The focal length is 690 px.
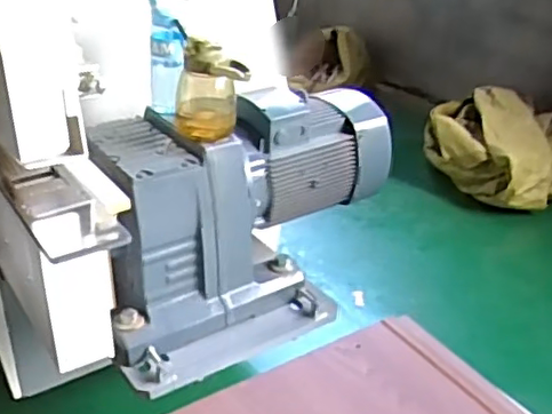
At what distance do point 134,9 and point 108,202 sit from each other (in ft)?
1.835

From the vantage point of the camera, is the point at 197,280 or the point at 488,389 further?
the point at 197,280

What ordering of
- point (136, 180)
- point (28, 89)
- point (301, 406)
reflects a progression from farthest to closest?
point (136, 180), point (28, 89), point (301, 406)

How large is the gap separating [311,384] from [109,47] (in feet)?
3.533

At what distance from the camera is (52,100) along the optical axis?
46.61 inches

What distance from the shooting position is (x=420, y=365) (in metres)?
0.893

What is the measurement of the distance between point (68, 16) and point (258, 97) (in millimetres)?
477

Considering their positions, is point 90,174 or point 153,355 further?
point 153,355

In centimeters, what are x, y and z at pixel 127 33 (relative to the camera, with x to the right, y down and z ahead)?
(-34.9, -40.7, 162.1)

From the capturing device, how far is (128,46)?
1635 mm

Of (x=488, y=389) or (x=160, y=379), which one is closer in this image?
(x=488, y=389)

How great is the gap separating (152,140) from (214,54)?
242 mm

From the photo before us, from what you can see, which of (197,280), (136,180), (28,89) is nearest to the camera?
(28,89)

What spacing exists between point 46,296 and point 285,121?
63.1 centimetres

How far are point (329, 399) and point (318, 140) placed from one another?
845mm

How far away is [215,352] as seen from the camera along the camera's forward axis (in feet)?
4.973

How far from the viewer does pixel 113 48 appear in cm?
163.7

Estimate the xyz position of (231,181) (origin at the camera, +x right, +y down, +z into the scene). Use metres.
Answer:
(-0.092, -0.053, 1.427)

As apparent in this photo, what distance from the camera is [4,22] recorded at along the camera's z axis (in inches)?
44.24

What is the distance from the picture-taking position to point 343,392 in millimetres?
850

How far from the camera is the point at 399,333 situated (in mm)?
953

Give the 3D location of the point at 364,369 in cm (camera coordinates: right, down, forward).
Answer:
(11.2, 20.8, 88.3)

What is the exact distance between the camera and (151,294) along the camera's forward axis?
4.643 ft
